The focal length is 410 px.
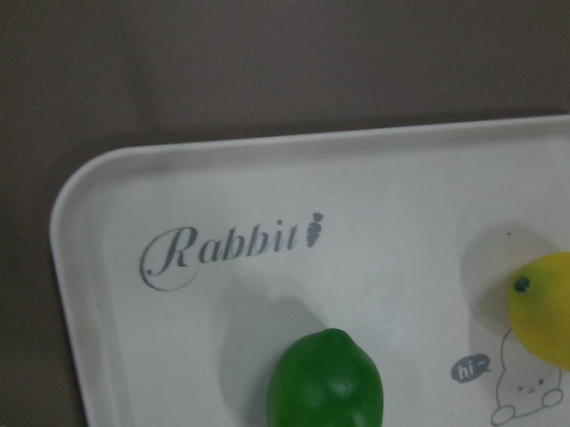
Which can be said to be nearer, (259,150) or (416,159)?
(259,150)

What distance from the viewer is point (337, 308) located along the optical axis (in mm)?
231

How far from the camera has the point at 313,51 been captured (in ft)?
0.726

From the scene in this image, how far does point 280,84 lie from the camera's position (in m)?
0.217

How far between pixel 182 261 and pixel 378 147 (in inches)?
4.82

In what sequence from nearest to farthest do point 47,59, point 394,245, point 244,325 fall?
point 47,59, point 244,325, point 394,245

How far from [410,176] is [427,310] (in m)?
0.080

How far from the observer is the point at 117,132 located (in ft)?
0.641

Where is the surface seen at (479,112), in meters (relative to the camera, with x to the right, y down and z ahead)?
(0.118, -0.063, 0.253)

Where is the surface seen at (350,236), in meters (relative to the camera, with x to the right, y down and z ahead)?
(0.036, 0.011, 0.231)

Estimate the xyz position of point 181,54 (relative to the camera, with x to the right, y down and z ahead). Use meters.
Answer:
(-0.051, -0.079, 0.202)

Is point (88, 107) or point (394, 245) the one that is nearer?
point (88, 107)

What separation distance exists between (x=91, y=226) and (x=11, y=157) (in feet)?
0.151

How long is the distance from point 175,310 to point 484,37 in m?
0.238

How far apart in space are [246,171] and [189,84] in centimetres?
5.1

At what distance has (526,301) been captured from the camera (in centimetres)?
23.2

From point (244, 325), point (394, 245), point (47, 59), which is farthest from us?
point (394, 245)

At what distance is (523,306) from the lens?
0.767 ft

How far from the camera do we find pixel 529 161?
0.867 feet

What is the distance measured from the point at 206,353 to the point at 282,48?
0.536 ft

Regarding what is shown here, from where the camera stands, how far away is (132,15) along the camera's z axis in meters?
0.194

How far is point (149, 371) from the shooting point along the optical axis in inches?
8.09

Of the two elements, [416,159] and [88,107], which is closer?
[88,107]
